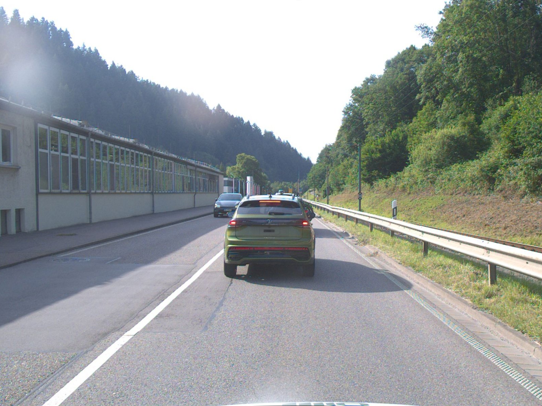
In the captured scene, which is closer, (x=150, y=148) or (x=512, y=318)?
(x=512, y=318)

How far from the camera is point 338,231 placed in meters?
23.0

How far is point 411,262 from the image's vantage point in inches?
448

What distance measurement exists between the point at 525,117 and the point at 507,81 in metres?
38.5

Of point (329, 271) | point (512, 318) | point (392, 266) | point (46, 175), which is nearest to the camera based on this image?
point (512, 318)

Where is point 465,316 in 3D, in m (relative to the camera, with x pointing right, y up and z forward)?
(2.52, -1.41, 6.99)

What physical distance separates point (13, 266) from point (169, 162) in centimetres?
3205

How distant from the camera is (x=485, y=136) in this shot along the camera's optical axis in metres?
57.2

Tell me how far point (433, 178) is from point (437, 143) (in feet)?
13.9

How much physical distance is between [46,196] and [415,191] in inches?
1788

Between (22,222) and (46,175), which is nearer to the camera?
(22,222)

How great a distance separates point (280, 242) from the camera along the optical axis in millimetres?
9370

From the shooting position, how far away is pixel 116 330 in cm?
619

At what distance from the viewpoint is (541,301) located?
22.8 ft

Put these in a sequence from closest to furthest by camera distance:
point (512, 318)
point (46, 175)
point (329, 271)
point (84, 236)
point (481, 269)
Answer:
point (512, 318)
point (481, 269)
point (329, 271)
point (84, 236)
point (46, 175)

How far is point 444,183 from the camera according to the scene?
161 feet

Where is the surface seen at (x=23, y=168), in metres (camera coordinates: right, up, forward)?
(-8.56, 1.15, 19.34)

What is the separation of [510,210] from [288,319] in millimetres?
26957

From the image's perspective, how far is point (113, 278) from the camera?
9.84 m

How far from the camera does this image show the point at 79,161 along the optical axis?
24176 millimetres

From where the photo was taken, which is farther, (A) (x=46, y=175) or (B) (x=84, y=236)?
(A) (x=46, y=175)

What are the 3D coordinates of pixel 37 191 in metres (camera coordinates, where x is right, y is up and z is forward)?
(-8.40, 0.40, 20.11)

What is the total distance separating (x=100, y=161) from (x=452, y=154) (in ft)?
126
